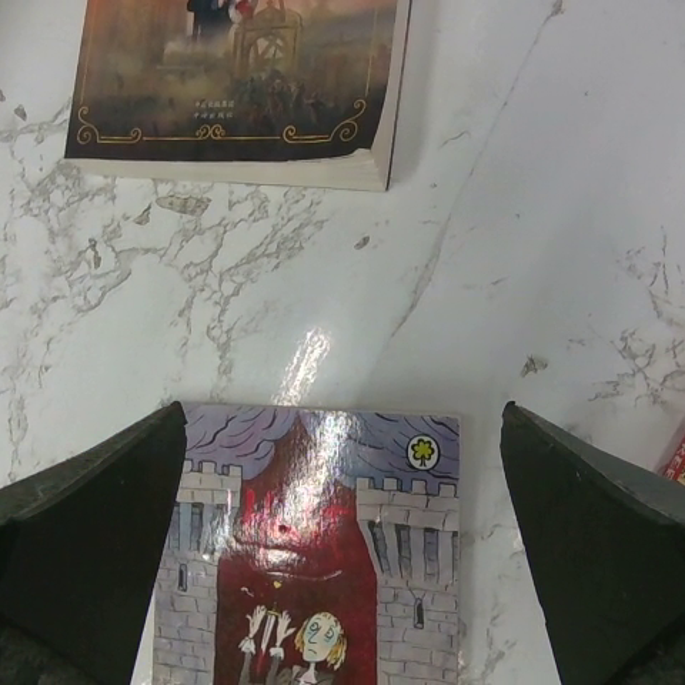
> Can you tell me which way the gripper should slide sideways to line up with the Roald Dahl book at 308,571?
left
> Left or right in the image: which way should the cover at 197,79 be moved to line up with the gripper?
right
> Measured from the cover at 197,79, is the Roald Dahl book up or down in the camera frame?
down
